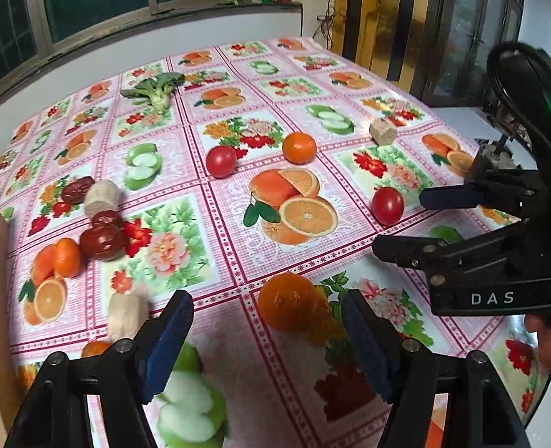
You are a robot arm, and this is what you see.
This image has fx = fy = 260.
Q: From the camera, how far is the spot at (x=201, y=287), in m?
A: 0.174
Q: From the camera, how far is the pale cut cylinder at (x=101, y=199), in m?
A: 0.192
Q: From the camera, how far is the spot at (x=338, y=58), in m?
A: 0.512
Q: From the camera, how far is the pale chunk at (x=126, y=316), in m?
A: 0.134
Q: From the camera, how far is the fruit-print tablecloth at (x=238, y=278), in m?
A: 0.180
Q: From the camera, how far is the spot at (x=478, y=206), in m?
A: 0.228
